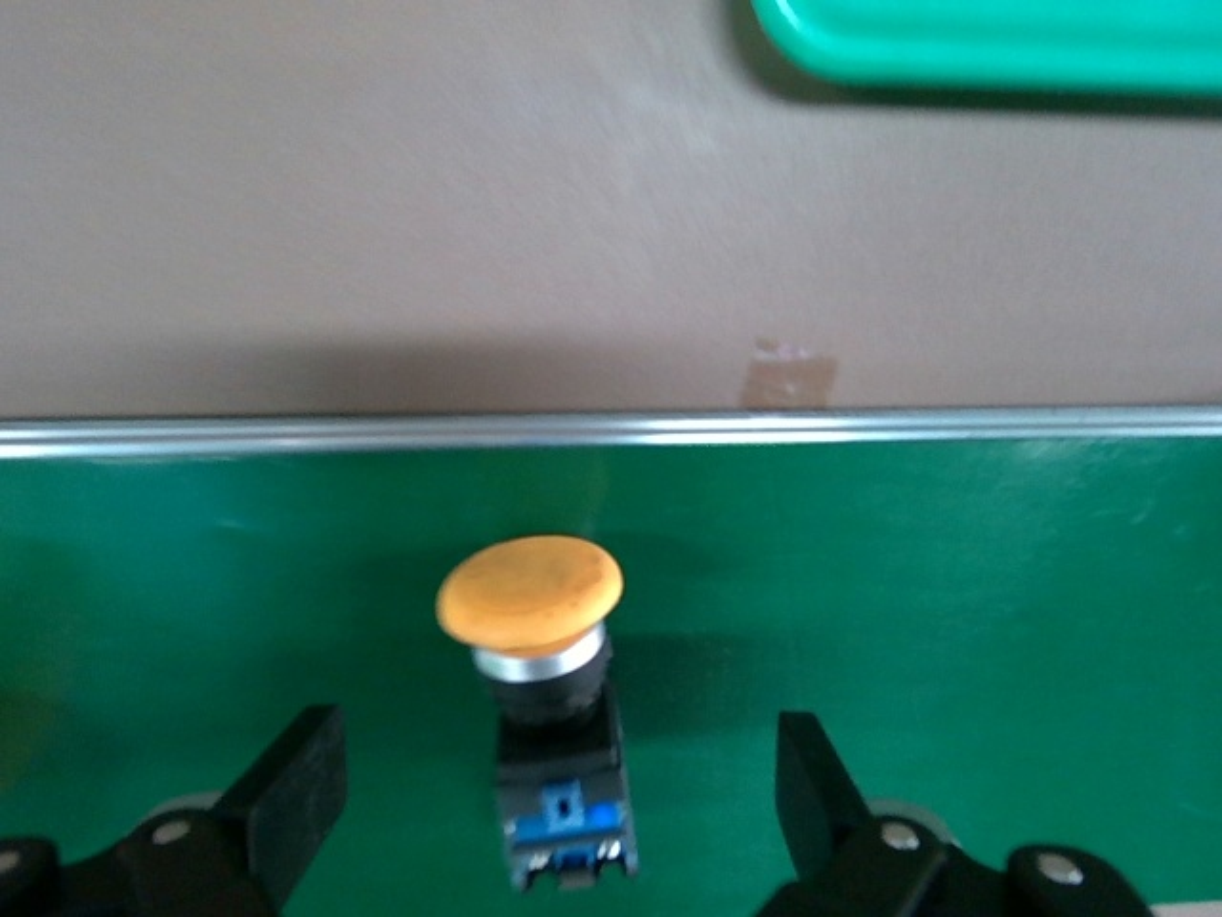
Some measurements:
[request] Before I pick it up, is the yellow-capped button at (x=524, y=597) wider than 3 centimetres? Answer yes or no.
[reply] yes
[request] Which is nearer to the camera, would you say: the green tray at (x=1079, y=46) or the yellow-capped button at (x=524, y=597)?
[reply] yellow-capped button
